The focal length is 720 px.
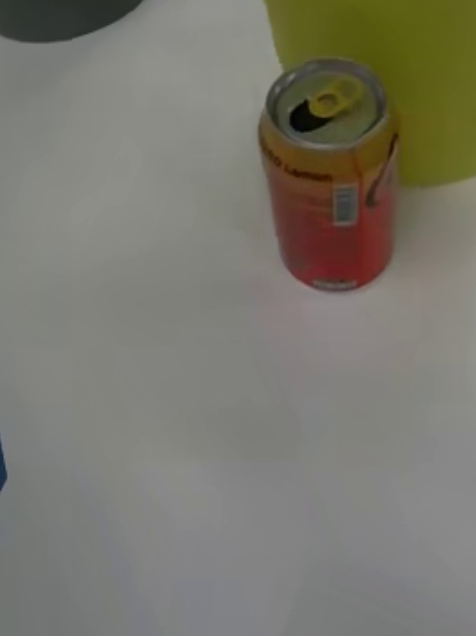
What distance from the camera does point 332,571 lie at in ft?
1.053

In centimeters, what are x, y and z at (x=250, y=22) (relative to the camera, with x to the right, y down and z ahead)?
(0.9, -21.9, 50.8)

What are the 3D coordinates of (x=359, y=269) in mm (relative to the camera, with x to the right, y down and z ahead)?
(63, -26, 367)

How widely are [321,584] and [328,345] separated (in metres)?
0.116

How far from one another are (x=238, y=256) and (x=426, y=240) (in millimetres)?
108

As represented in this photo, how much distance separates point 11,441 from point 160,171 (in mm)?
187

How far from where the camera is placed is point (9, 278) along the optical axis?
1.392 ft

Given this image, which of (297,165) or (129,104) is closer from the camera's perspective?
(297,165)

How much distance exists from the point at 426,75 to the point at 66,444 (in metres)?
0.254

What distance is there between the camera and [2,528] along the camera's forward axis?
1.144 feet

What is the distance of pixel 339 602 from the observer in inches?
12.37

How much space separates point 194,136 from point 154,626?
0.289 m

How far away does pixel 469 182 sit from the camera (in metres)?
0.411

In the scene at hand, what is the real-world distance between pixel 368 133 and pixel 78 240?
0.687 feet

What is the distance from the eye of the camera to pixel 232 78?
484 mm

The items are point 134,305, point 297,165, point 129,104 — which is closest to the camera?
point 297,165

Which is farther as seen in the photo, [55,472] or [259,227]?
[259,227]

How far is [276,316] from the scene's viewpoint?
0.389 m

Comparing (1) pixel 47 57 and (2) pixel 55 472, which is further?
(1) pixel 47 57

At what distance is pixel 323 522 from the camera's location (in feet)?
1.087

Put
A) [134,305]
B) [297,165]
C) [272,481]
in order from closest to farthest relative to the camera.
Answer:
1. [297,165]
2. [272,481]
3. [134,305]

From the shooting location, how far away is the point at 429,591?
1.023 feet

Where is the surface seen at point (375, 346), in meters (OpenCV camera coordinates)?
(0.072, 0.015, 0.372)
